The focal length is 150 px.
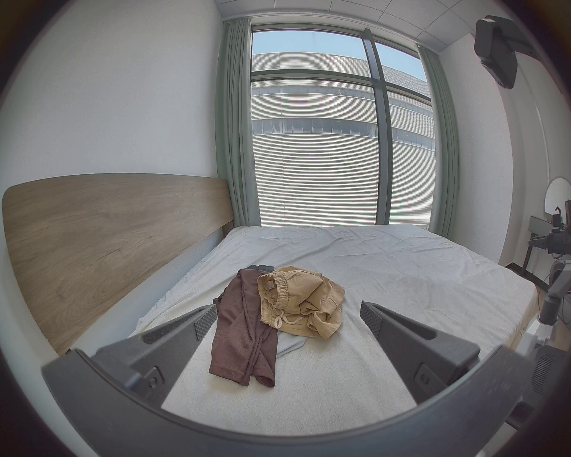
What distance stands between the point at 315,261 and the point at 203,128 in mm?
1281

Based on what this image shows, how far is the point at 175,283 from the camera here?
2.044 feet

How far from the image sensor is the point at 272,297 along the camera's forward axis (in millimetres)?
461

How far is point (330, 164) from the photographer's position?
1.480m

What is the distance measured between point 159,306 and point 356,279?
797mm

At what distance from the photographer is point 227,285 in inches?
22.99

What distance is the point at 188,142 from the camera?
841 mm

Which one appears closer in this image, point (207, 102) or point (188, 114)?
point (188, 114)

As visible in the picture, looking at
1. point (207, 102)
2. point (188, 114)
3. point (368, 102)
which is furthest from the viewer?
point (368, 102)

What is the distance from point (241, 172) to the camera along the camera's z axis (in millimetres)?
1327

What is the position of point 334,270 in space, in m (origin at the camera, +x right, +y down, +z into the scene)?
(0.235, 0.198, 0.701)

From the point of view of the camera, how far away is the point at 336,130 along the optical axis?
139.4 cm

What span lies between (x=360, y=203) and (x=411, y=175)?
0.730 m

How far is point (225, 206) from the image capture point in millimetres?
1304

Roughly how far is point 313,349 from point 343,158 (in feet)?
5.359

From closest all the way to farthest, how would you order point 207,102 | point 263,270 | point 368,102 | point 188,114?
point 263,270
point 188,114
point 207,102
point 368,102

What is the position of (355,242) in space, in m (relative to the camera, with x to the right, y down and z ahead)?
(0.500, 0.096, 1.038)

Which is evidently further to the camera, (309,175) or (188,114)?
(309,175)

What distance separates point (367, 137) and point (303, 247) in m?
1.424

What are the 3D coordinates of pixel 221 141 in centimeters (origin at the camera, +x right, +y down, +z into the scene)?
(-59.6, -81.9, 126.2)

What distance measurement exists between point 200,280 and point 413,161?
223.5 centimetres

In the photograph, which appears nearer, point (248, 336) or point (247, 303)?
point (248, 336)

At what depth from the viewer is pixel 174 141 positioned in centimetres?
69.9
